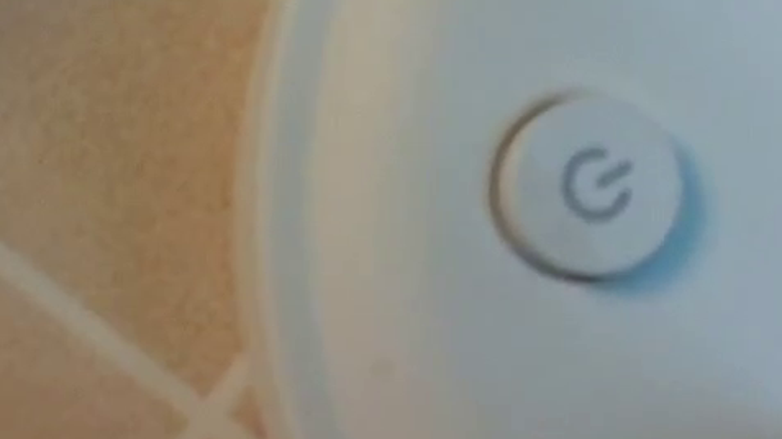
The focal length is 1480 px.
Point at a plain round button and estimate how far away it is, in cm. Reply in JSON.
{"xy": [586, 167], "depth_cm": 12.1}
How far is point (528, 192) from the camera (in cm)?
12.0
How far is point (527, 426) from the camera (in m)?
0.121
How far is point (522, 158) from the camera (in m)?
0.120
